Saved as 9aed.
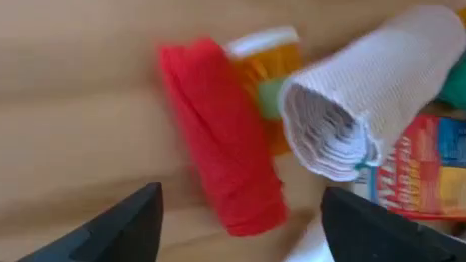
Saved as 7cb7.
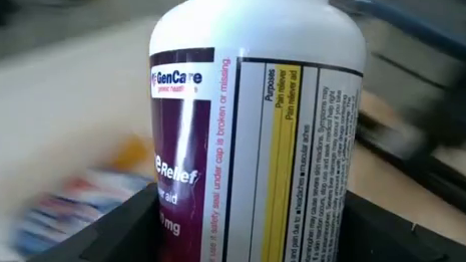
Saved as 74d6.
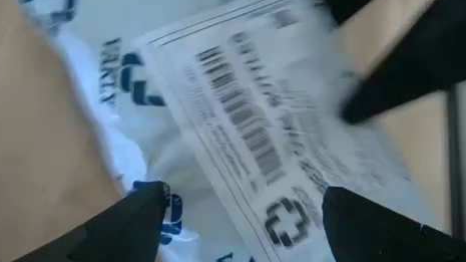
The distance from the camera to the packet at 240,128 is 5in.
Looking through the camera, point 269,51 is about 6in away.
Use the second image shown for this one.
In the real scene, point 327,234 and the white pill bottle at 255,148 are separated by 1in, point to point.
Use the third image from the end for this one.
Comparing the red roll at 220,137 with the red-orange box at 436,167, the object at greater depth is the red-orange box.
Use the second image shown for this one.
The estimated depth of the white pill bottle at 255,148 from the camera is 3in.
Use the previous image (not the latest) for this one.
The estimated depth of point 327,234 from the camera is 3in.
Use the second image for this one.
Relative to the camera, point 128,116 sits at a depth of 21in.
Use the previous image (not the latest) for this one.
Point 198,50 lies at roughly 3in from the camera.
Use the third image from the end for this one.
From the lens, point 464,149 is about 10in away.
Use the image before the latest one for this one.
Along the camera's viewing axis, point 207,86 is 3in out.
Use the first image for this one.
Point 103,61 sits 7in from the camera.
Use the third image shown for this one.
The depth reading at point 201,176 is 5in.
